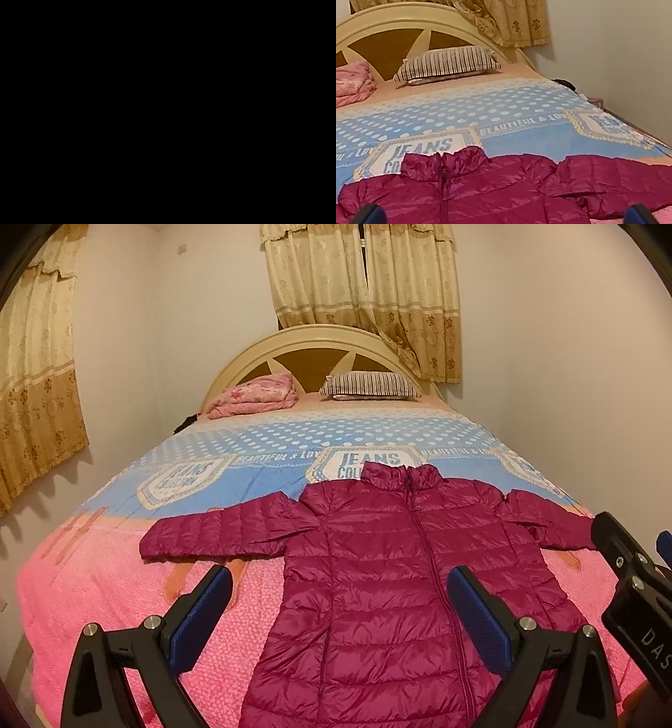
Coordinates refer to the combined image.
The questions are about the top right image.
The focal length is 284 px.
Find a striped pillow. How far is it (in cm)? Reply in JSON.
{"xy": [447, 63], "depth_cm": 164.0}
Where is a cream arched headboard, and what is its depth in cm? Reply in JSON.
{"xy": [381, 16], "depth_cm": 175.4}
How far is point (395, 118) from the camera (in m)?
1.040
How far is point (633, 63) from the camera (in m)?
1.795
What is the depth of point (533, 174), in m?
0.513
